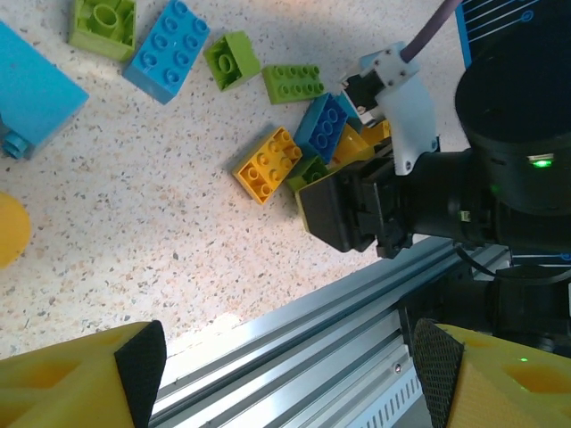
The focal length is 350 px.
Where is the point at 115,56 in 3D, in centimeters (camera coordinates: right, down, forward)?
(-10.4, -9.7, 21.1)

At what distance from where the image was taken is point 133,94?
0.226m

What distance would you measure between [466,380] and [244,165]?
0.211 metres

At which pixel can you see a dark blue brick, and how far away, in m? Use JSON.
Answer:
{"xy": [323, 125], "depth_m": 0.317}

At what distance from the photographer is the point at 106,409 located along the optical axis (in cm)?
6.6

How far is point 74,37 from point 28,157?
0.073 m

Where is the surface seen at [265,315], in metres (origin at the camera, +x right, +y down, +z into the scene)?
(-0.016, 0.081, 0.278)

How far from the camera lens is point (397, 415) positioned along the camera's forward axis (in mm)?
375

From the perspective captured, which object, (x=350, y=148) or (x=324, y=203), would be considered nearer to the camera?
(x=324, y=203)

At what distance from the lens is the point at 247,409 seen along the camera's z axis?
257mm

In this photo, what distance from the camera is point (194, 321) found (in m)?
0.237

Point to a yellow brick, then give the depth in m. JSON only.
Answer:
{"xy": [268, 165], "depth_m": 0.266}

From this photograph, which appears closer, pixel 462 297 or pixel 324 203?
pixel 324 203

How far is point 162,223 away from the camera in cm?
23.0

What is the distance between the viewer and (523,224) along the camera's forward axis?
180 millimetres

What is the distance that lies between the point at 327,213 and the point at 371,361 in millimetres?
199

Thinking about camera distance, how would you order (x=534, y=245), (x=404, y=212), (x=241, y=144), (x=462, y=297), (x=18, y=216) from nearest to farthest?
1. (x=18, y=216)
2. (x=534, y=245)
3. (x=404, y=212)
4. (x=241, y=144)
5. (x=462, y=297)

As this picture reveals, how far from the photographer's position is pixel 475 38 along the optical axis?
0.663 metres

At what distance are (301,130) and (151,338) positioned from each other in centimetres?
26.4
